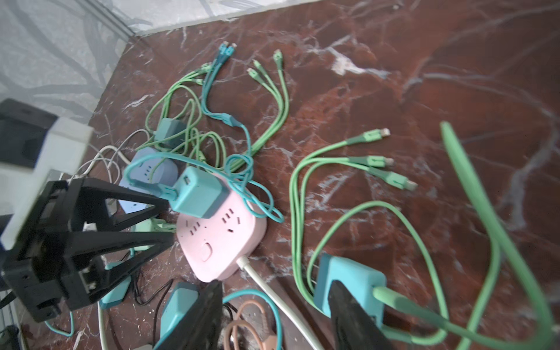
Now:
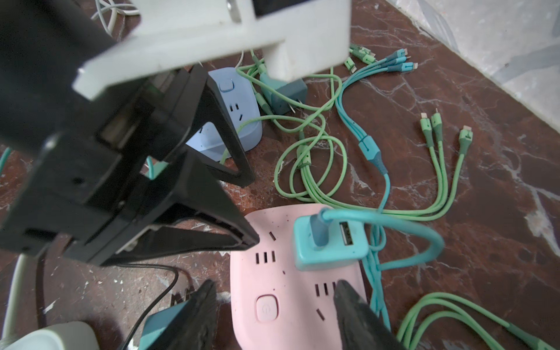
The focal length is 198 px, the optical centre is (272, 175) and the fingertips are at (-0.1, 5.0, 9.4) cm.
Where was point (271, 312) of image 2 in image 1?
[207, 251]
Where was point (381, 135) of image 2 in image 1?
[237, 104]
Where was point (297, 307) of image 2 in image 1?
[219, 237]
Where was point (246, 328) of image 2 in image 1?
[200, 270]
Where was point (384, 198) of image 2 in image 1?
[248, 139]
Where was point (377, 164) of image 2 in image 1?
[235, 124]
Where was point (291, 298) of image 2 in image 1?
[215, 235]
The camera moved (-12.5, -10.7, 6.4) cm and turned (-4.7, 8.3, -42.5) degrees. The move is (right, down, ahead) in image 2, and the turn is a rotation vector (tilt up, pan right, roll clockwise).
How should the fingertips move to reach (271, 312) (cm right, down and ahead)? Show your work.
In image 1: (207, 251)
Lens distortion: small
Without the rotation = (207, 251) rotated by (4.7, -8.3, 42.5) degrees = (146, 162)
Parallax in y = 162 - 312 = -150 px
Pixels from centre = 162 - 175 = -13 px
Depth = (focal length * move down - pixels from centre * move ahead) / parallax = (198 * (-10.7) - (-13) * 6.4) / (-150) = (-2118.6 - (-83.2)) / (-150) = -2035.4 / (-150) = 13.6 cm
Right of the camera ~ -0.1 cm
Down from the camera ~ 8.8 cm
Offset = (right, down, depth) - fingertips = (-0.1, 8.8, 13.6) - (-0.1, 5.0, 9.4) = (0.0, 3.8, 4.2) cm
Between the fingers? no
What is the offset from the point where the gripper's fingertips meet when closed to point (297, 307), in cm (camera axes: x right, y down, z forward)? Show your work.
In image 1: (219, 237)
Lens distortion: small
Without the rotation = (219, 237) rotated by (4.7, -8.3, 42.5) degrees = (166, 160)
Parallax in y = 160 - 307 = -147 px
Pixels from centre = 160 - 175 = -15 px
Depth = (focal length * move down - pixels from centre * move ahead) / parallax = (198 * (-10.7) - (-15) * 6.4) / (-147) = (-2118.6 - (-96)) / (-147) = -2022.6 / (-147) = 13.8 cm
Right of the camera ~ 1.7 cm
Down from the camera ~ 8.7 cm
Offset = (right, down, depth) - fingertips = (1.7, 8.7, 13.8) - (-0.1, 5.0, 9.4) = (1.8, 3.7, 4.4) cm
Between the fingers? no
